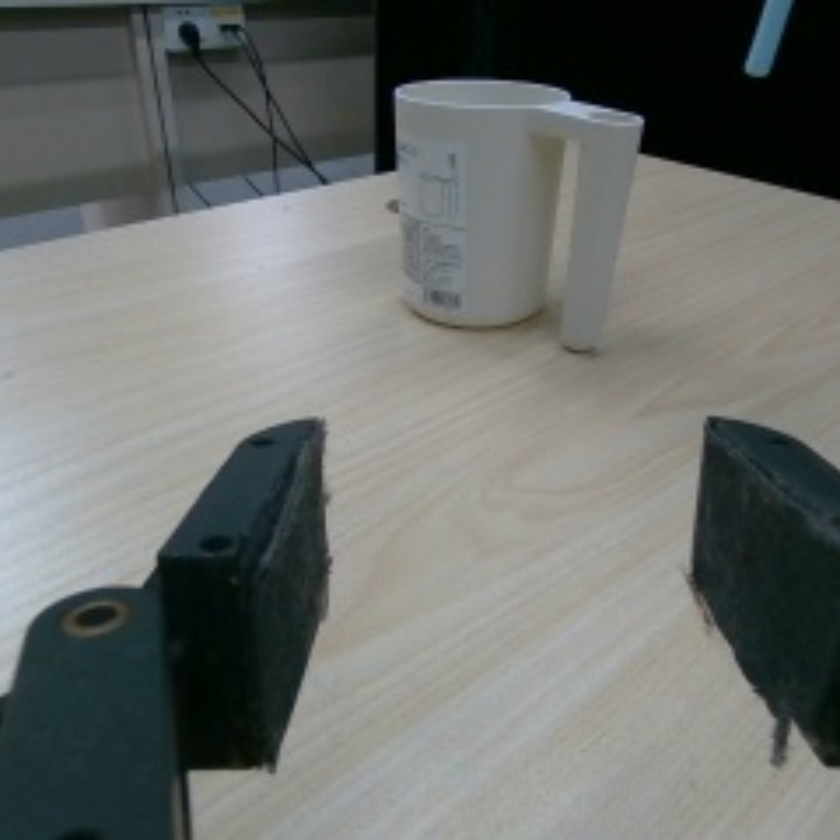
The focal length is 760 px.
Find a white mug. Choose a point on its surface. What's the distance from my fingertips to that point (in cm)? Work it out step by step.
Where the fingertips would meet: pixel (515, 470), depth ≈ 11.4 cm
White mug: pixel (484, 131), depth ≈ 29.7 cm
Forward = object depth − fingertip depth = 29.7 − 11.4 = 18.3 cm
Right of the fingertips ≈ 0.3 cm
Down from the fingertips ≈ -12.1 cm
Distance = √(forward² + right² + down²) = √(18.3² + 0.3² + (-12.1)²) = 21.9 cm
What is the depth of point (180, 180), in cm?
159.6
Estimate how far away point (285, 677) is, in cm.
8.3
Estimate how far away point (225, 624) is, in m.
0.07
